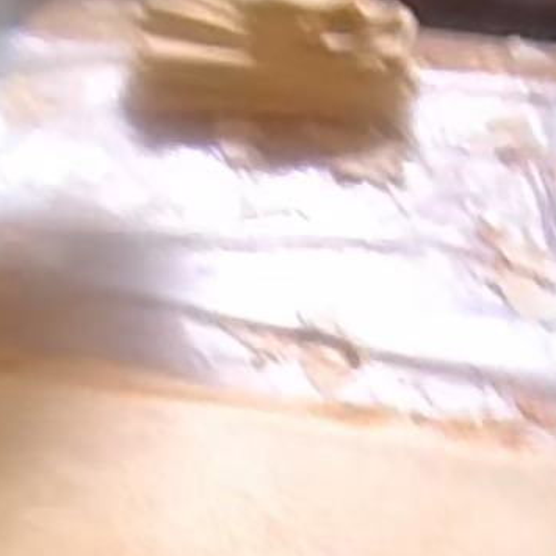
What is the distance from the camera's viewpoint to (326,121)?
3.128 feet

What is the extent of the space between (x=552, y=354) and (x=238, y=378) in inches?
9.12

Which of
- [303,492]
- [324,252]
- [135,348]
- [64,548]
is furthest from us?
[324,252]

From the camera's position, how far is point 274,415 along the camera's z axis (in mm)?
556

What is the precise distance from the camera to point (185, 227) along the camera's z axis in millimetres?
810

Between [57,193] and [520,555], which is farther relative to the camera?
[57,193]

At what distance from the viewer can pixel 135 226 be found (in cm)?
80.1

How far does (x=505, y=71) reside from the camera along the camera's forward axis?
3.558 feet

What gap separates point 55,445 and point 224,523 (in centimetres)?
10.9

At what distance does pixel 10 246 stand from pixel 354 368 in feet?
0.980

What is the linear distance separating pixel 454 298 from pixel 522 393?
0.346ft

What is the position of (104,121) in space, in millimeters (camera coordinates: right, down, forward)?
(-173, -155, 943)

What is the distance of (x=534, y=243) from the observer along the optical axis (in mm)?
842

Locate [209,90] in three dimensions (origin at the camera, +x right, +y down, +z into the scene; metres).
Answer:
(-0.069, -0.183, 0.947)

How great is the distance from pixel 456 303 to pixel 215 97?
0.337m

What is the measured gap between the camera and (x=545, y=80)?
1068mm

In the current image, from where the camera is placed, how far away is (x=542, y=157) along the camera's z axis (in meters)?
0.947

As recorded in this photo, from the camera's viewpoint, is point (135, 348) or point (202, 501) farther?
point (135, 348)

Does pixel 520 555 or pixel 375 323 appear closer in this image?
pixel 520 555

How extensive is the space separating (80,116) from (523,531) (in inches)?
24.43

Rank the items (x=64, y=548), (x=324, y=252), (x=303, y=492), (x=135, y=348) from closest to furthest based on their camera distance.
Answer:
(x=64, y=548), (x=303, y=492), (x=135, y=348), (x=324, y=252)

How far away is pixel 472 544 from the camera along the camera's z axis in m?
0.499

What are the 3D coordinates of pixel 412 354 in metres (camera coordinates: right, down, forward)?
(0.099, 0.058, 0.722)
